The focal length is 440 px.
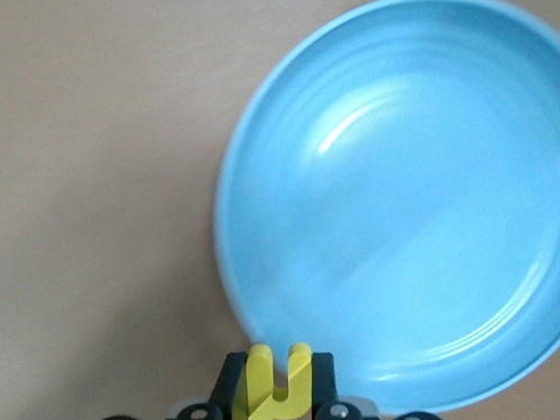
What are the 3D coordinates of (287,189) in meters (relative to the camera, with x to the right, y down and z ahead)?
(0.004, -0.010, 0.208)

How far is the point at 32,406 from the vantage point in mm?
218

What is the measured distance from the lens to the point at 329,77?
0.198m

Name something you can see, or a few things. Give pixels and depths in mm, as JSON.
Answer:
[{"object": "blue plate", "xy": [420, 202], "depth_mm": 217}, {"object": "yellow letter", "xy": [272, 393], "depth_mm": 148}]

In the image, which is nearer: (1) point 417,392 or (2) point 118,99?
(2) point 118,99

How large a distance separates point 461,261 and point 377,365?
7.0 cm

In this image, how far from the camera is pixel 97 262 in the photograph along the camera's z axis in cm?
21.0

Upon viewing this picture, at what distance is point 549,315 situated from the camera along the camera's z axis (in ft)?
0.720

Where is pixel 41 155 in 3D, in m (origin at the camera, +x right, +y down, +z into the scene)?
(-0.105, -0.024, 0.200)

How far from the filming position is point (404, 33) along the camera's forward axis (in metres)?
0.195

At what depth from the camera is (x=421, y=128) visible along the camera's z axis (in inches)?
8.31

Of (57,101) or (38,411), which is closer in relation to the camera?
(57,101)

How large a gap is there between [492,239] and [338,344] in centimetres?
9.7

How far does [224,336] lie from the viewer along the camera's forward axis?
0.222 metres

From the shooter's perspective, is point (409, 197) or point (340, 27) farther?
point (409, 197)

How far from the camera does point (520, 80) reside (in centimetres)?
20.4

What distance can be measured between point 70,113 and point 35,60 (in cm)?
2.5

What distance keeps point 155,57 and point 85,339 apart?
5.36 inches
